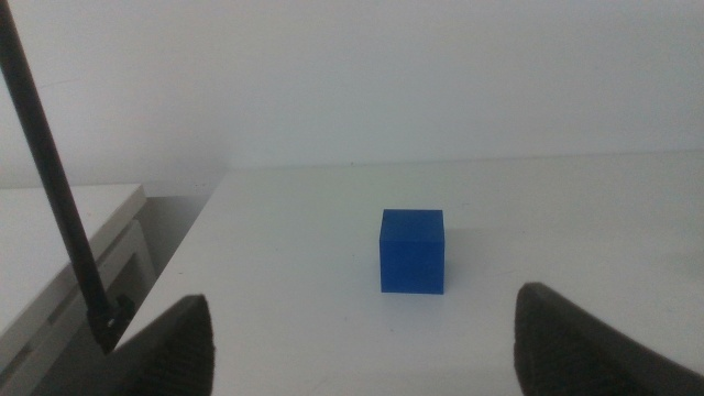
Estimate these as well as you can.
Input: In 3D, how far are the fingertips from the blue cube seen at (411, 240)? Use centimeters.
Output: roughly 26.8cm
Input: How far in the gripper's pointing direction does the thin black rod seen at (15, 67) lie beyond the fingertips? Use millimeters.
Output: roughly 286mm
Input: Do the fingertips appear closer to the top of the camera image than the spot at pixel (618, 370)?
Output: yes
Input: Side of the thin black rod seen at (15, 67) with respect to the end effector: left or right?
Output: left
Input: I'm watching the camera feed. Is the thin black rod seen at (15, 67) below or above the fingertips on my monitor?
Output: above
